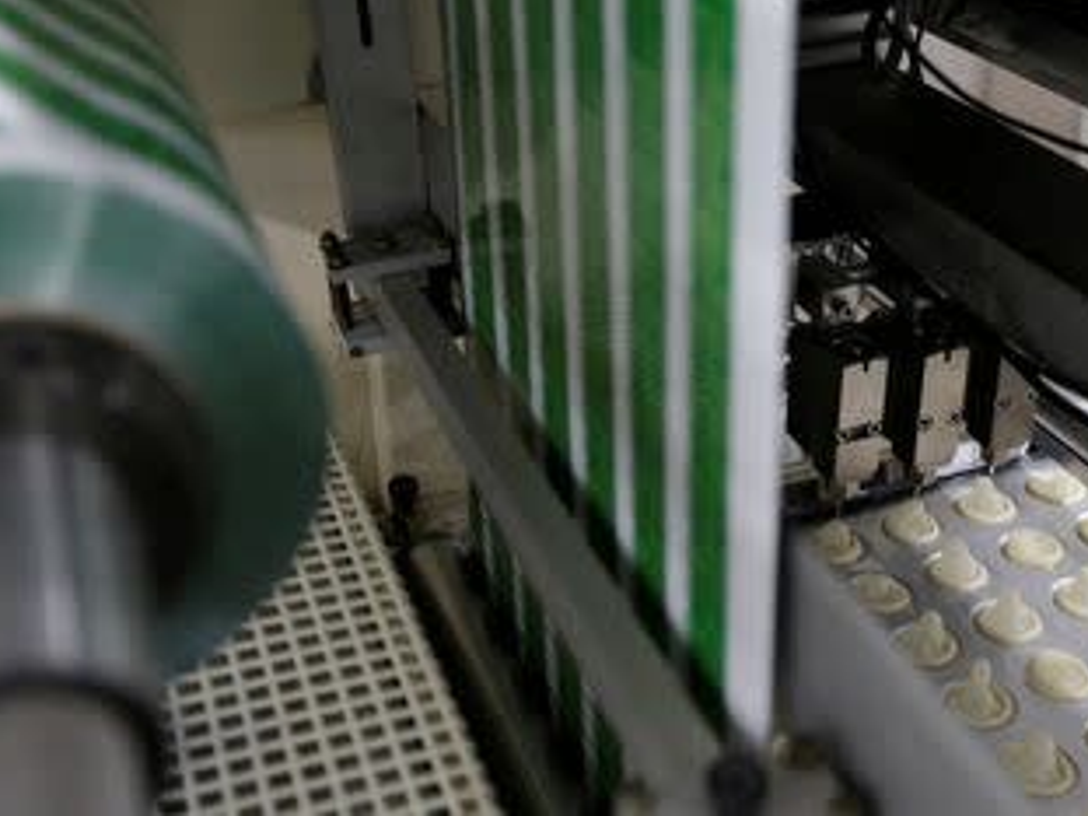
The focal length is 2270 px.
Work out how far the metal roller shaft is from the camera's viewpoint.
59.6 centimetres
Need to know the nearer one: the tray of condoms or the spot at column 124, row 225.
The spot at column 124, row 225
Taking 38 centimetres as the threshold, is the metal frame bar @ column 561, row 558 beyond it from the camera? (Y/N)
Y
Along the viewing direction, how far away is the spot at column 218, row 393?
67.3 centimetres
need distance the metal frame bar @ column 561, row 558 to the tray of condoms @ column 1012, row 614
32.5 centimetres
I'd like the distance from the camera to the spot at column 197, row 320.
67.0 centimetres
